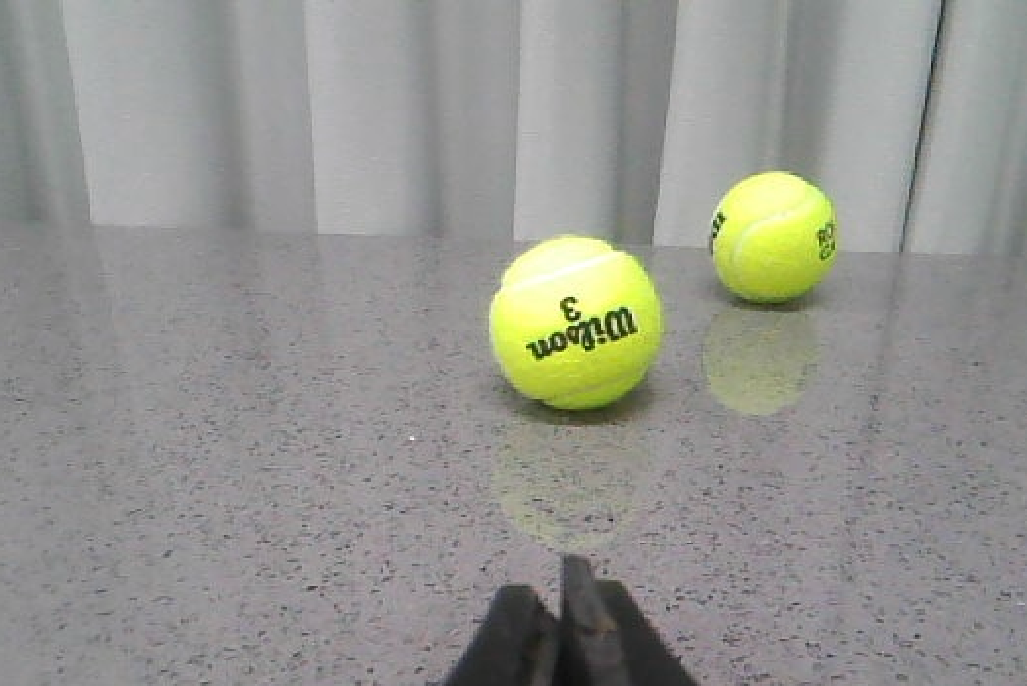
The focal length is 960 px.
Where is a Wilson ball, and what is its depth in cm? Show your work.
Position in the image: (578, 321)
Edge pixels: (489, 323), (662, 323)
Apparent size = 662 - 489 = 173 px
Real size ~ 7.0 cm
Depth = focal length * real size / apparent size = 960 * 7.0 / 173 = 38.8 cm
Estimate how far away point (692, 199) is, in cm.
65.0
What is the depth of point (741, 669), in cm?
25.4
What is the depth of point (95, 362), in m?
0.475
